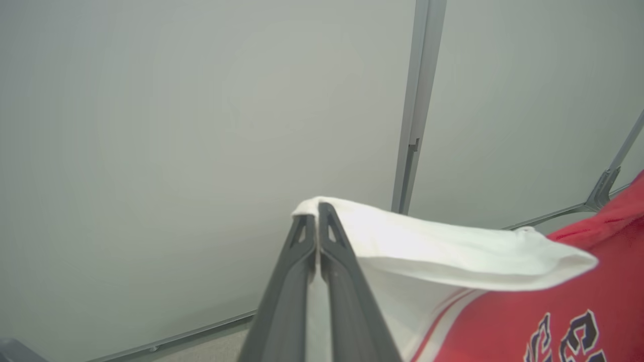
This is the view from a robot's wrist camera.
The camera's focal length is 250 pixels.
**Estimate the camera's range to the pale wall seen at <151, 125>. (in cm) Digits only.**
35.5

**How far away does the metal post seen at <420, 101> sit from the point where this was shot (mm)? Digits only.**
524

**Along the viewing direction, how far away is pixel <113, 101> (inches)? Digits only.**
12.7

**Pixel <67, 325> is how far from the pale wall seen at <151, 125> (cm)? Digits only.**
47.4

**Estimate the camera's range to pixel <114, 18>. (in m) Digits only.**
0.284

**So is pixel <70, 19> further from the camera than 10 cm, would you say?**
Yes

